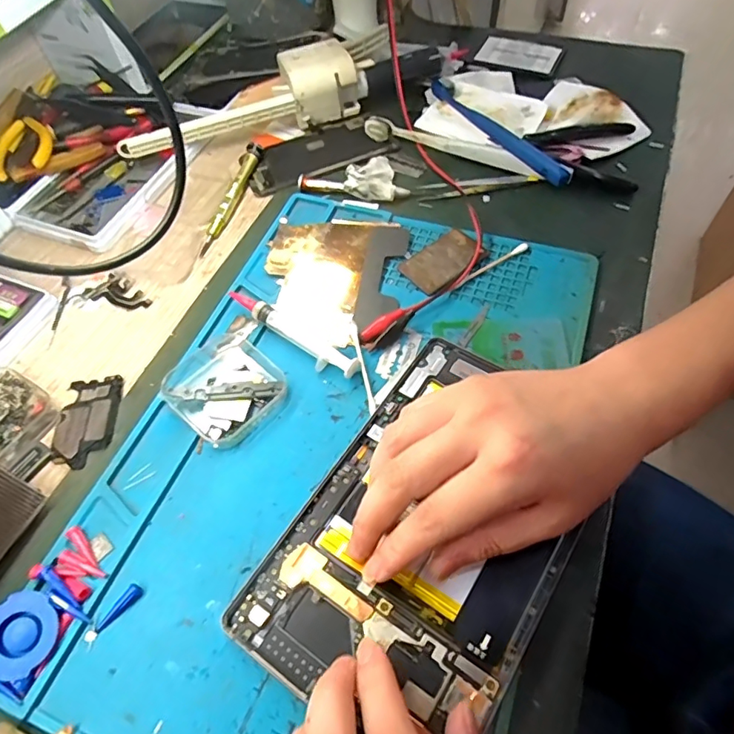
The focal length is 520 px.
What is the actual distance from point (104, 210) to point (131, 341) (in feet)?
0.51

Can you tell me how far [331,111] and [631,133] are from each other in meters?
0.27

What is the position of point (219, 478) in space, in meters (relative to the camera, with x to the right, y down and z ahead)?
(-0.087, 0.066, 0.305)

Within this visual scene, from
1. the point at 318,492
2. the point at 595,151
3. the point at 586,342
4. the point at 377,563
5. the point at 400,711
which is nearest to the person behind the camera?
the point at 400,711

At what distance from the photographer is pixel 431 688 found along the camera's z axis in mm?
235

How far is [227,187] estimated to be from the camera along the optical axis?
17.60 inches

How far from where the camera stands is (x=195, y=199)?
45.4 centimetres

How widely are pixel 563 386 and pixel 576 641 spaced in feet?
0.41

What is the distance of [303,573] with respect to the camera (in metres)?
0.27

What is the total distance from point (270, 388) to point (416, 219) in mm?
188

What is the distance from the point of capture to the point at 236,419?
1.041 feet

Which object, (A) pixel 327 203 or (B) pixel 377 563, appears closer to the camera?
(B) pixel 377 563

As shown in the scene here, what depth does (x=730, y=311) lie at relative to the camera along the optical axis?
0.26 meters

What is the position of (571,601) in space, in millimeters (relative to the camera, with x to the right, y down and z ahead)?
(102, 117, 258)

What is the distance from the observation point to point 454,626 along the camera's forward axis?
0.25m

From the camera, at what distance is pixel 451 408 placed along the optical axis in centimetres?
24.6

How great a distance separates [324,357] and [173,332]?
0.12 metres

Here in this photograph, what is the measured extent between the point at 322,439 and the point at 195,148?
322 mm

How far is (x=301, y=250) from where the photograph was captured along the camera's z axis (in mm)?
393

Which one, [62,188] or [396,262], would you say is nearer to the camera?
[396,262]

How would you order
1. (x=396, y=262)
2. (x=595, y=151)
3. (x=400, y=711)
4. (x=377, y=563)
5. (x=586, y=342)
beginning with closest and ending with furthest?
(x=400, y=711)
(x=377, y=563)
(x=586, y=342)
(x=396, y=262)
(x=595, y=151)

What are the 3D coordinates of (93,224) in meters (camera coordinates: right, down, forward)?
(-0.233, -0.122, 0.440)
